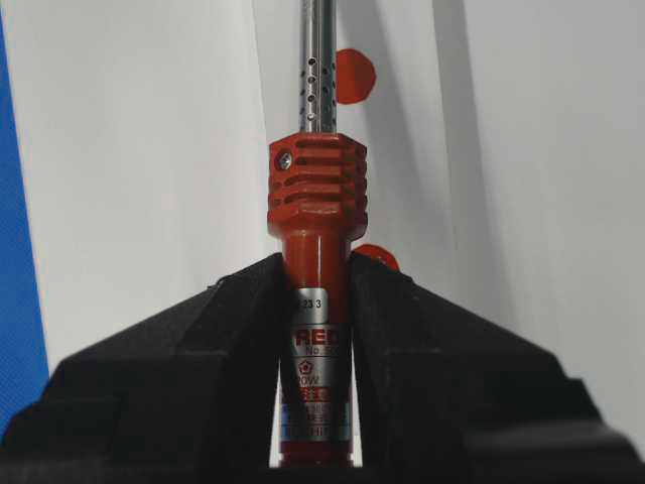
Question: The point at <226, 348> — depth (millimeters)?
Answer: 85 millimeters

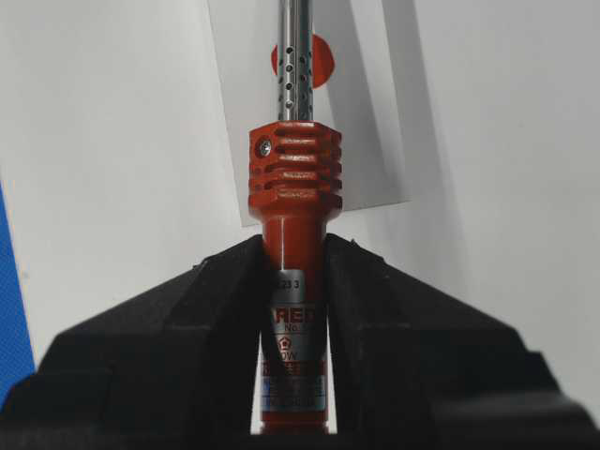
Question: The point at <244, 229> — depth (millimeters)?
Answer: 214 millimeters

